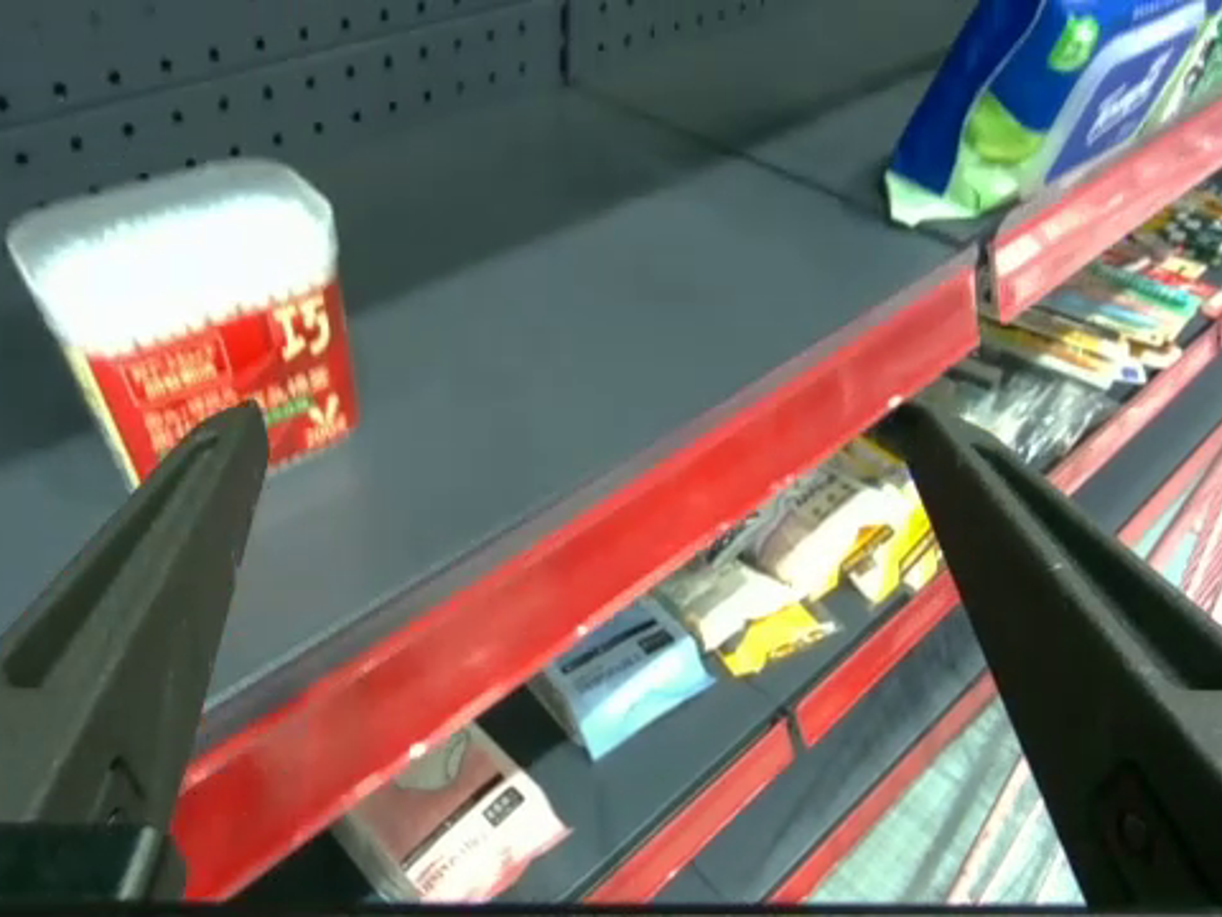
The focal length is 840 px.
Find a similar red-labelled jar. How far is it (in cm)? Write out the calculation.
Pixel: (179, 266)
Opposite edges: (70, 359), (339, 291)
Apparent span = √((339 − 70)² + (359 − 291)²) = 277 px
True span ≈ 8.1 cm
Distance from the camera = focal length × true span ÷ apparent span = 840 × 8.1 ÷ 277 = 24.6 cm
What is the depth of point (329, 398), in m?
0.289
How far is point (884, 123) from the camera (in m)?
0.512
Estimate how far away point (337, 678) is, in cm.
24.3
